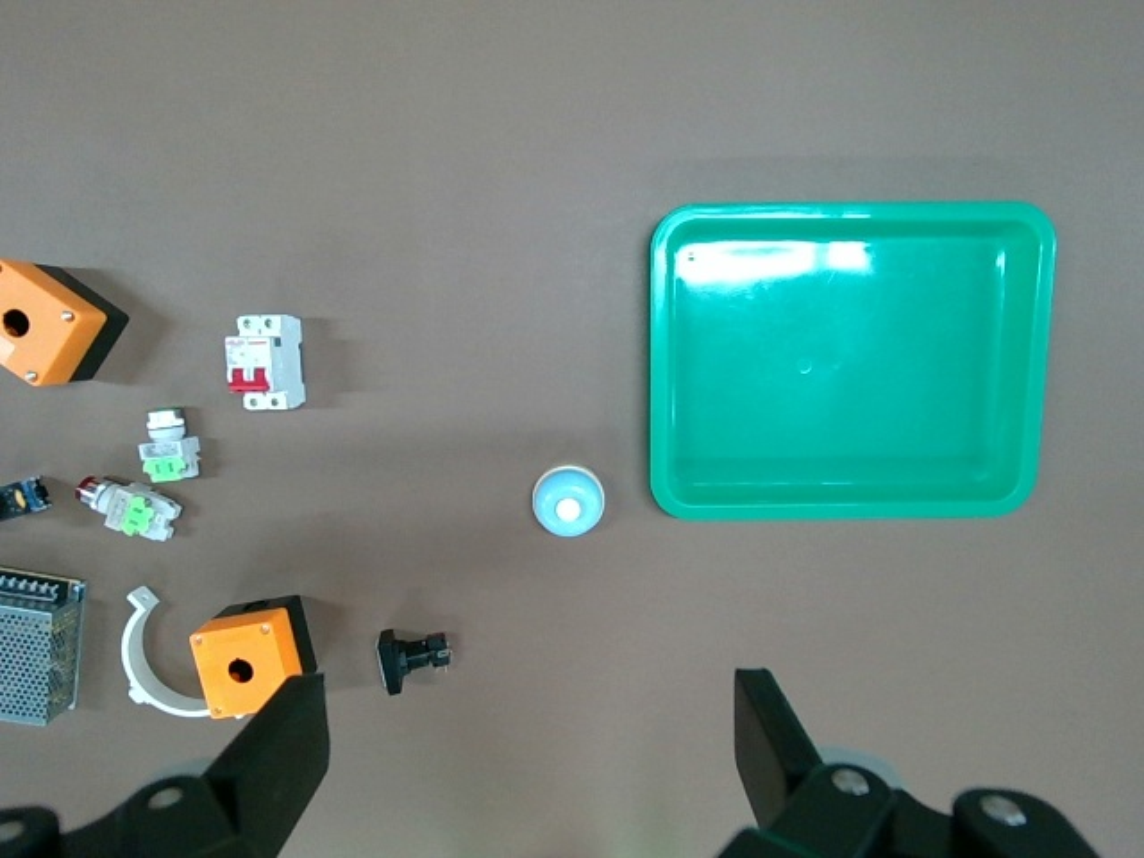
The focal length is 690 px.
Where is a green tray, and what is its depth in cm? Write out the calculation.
Position in the image: (851, 349)
Edge pixels: (651, 361), (1046, 361)
Apparent size = 1046 - 651 = 395 px
Real size ≈ 33.0 cm
Distance = focal length * real size / apparent size = 690 * 33.0 / 395 = 57.6 cm
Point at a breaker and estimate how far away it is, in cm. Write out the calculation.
Position in the image: (263, 356)
Edge pixels: (262, 316), (267, 410)
Apparent size = sqrt((267 - 262)^2 + (410 - 316)^2) = 94 px
Real size ≈ 7.7 cm
Distance = focal length * real size / apparent size = 690 * 7.7 / 94 = 56.5 cm
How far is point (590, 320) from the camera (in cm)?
59.8
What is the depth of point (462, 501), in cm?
62.4
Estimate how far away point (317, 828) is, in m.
0.676
